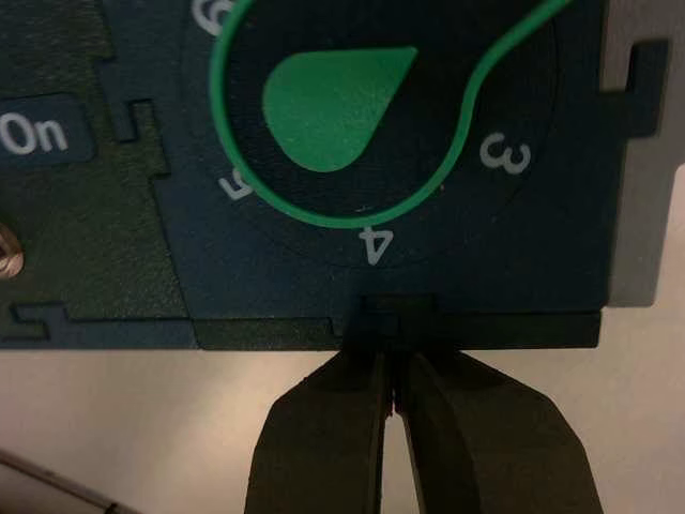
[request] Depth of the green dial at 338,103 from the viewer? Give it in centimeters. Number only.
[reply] 8.8
